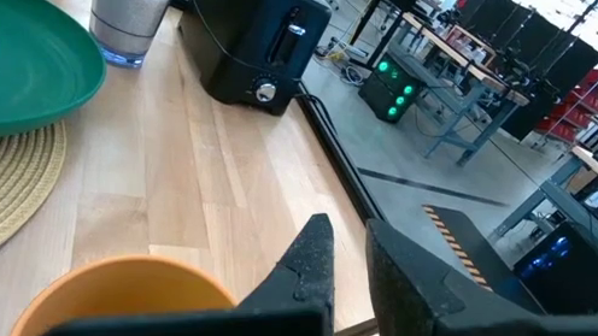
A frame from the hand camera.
The green plate seen at <18, 59>, compared to the orange cup seen at <135, 284>, appears on the left side in the image.
Sliding the green plate seen at <18, 59> over to the orange cup seen at <135, 284> would move it in the image in this vertical direction: down.
